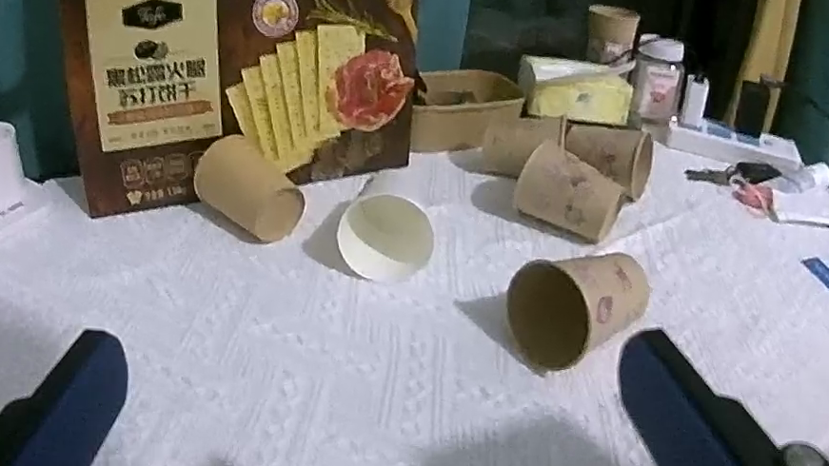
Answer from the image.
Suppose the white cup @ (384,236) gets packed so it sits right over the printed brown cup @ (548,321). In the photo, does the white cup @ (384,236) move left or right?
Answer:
Right.
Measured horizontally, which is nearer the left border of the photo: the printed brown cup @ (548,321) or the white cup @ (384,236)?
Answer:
The white cup.
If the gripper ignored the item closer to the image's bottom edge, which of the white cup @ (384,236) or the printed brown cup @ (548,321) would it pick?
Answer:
The white cup.
